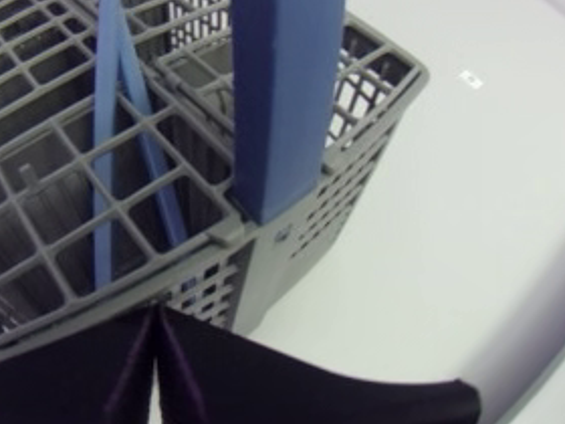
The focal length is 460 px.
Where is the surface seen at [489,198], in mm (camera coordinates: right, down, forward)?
(135, -7, 275)

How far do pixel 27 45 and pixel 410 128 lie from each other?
242 millimetres

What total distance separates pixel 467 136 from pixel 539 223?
78 millimetres

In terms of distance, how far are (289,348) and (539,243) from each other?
0.583ft

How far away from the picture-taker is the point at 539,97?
13.47 inches

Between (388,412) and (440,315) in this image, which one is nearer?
(388,412)

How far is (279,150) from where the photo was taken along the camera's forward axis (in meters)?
0.094

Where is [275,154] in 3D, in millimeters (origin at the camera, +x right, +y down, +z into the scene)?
(-1, -12, 93)

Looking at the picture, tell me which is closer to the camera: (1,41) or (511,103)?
(1,41)

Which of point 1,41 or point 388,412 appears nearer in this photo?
point 388,412

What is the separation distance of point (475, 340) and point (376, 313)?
60mm

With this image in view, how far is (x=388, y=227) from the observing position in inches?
9.92

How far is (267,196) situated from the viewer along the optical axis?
0.100 meters

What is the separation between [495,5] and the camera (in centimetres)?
41.7

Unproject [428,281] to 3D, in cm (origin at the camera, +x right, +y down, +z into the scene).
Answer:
(8.0, 3.7, 23.8)

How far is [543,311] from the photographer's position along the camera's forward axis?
9.39 inches

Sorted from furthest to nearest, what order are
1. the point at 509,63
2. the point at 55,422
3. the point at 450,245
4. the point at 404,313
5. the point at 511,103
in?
the point at 509,63 > the point at 511,103 > the point at 450,245 > the point at 404,313 > the point at 55,422

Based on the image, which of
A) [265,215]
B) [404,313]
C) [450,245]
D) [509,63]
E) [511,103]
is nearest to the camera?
[265,215]

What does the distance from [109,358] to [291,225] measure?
0.225ft

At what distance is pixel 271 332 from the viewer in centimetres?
21.1

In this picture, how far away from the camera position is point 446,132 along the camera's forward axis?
0.299m

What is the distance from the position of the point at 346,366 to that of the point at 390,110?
0.410 ft

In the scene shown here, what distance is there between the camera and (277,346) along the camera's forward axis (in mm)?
208
